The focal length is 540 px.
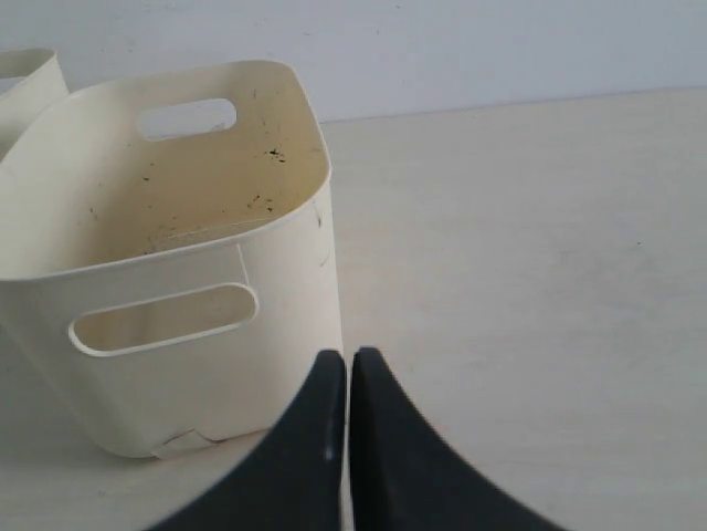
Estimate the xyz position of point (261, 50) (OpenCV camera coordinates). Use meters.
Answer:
(-0.103, -0.218, 0.622)

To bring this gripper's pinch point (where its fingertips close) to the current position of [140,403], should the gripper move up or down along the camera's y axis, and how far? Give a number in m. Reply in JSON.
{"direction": "down", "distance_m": 0.046}

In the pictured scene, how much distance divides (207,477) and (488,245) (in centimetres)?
26.6

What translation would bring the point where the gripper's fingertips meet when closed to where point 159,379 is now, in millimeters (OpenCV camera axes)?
(-90, 33, 138)

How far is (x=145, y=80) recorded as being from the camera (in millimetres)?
405

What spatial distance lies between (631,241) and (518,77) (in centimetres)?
28.9

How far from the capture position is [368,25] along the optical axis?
23.76 inches

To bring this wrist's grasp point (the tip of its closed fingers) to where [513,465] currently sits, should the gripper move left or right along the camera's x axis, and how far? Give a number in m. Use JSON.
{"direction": "right", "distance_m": 0.084}

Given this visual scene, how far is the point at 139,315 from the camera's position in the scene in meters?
0.410

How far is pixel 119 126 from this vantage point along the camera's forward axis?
1.375 ft

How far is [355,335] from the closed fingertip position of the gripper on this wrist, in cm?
25.4

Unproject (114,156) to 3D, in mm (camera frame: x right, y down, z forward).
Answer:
(-185, -67, 426)

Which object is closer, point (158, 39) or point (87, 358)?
point (87, 358)

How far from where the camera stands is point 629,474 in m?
0.274

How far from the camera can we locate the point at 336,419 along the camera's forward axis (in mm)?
86

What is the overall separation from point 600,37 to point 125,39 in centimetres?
52.9

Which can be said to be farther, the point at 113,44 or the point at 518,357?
the point at 113,44

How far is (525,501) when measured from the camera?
269 millimetres

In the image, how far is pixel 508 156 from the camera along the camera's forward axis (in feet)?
1.826

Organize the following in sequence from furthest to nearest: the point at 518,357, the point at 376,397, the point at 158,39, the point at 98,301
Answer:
the point at 158,39 > the point at 518,357 > the point at 98,301 > the point at 376,397

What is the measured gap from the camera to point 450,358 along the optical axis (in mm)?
347

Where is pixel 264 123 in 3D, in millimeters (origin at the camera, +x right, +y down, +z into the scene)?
(-67, -92, 420)

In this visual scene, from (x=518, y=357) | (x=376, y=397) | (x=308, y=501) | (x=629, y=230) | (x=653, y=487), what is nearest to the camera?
(x=308, y=501)

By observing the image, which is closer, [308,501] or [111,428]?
[308,501]

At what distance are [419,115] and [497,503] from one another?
24.91 inches

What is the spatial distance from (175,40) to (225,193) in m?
0.261

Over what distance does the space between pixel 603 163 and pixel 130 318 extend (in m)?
0.441
